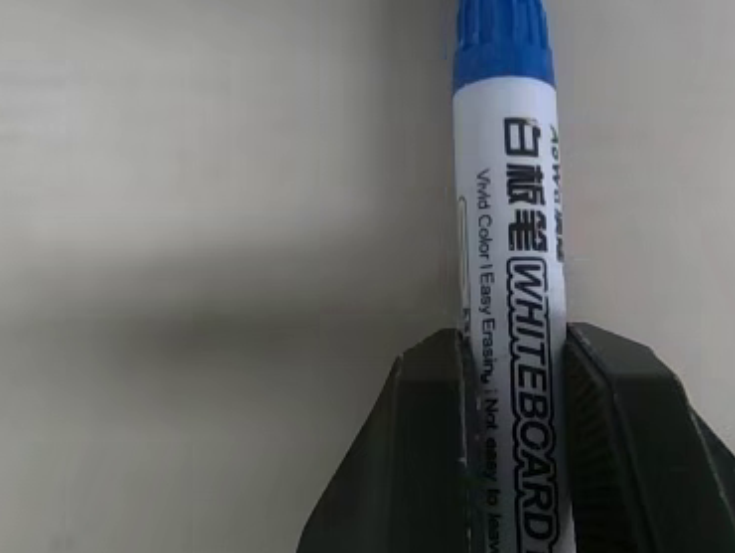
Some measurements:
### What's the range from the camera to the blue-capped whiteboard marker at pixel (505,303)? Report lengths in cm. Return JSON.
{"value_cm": 9.1}

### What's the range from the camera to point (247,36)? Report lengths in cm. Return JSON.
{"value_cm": 11.2}

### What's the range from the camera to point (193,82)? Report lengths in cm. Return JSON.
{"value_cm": 11.1}

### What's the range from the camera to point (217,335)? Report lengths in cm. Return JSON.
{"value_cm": 10.6}

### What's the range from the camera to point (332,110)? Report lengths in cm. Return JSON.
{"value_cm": 11.1}

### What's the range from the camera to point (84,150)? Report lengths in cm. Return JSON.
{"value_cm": 10.9}

